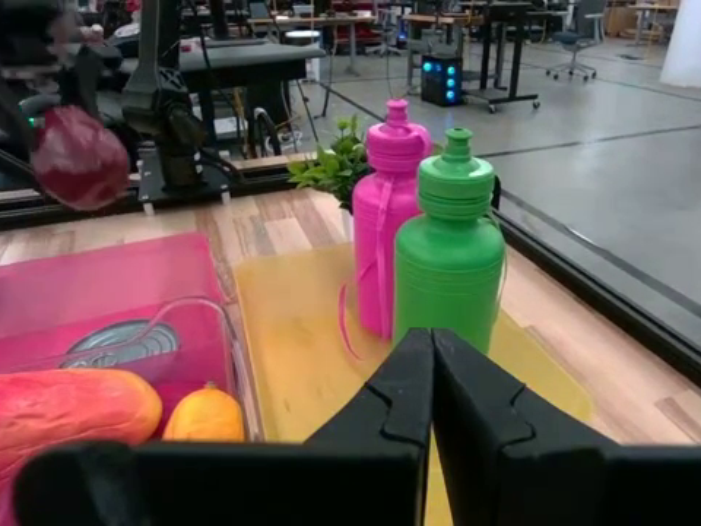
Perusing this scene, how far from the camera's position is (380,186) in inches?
14.75

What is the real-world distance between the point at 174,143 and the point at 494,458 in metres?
0.702

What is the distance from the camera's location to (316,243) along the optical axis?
59.9cm

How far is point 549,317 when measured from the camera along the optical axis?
44.7 centimetres

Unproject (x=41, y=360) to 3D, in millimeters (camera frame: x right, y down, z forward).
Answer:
(-262, 83, 422)

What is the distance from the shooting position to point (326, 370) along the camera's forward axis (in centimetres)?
40.0

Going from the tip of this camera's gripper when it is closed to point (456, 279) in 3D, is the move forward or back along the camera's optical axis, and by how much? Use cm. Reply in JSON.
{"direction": "forward", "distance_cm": 19.5}

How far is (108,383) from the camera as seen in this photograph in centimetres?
25.1

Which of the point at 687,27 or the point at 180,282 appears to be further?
the point at 687,27

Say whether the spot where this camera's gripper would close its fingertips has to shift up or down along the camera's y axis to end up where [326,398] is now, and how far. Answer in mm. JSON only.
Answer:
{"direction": "down", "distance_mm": 87}

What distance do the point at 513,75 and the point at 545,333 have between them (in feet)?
17.139

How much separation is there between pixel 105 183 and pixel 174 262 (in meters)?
0.093

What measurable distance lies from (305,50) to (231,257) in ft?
2.508

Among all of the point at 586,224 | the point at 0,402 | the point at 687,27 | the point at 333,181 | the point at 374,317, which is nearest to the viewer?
the point at 0,402

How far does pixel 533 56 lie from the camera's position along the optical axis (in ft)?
20.316

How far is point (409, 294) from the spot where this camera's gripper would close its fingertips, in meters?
0.218

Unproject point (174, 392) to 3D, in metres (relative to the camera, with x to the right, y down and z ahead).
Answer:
(-0.112, 0.083, 0.312)

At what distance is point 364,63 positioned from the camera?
5781 mm

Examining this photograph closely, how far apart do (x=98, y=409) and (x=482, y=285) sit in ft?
0.744

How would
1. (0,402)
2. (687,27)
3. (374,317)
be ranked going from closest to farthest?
(0,402), (374,317), (687,27)

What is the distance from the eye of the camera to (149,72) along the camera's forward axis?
630mm

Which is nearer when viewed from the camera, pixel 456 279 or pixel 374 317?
pixel 456 279

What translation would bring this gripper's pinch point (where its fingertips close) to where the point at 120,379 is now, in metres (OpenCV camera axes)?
(-0.137, 0.041, 0.146)

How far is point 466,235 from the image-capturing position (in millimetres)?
303

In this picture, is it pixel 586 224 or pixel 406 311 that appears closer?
pixel 406 311

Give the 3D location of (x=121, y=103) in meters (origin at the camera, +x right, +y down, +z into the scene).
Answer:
(-0.298, -0.210, 0.643)

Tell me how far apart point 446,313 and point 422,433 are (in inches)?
10.30
